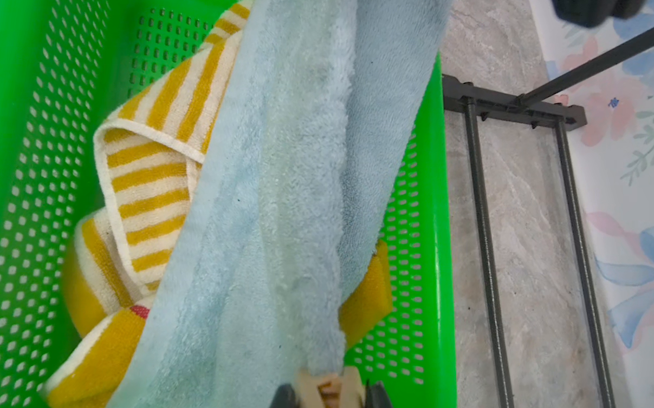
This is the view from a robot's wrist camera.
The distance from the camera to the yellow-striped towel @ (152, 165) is 227 mm.
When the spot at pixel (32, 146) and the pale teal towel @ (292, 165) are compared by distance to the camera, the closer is the pale teal towel @ (292, 165).
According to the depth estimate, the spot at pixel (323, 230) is 122 mm from the camera.
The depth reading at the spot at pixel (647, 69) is 471 mm.
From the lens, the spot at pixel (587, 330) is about 480 mm away.
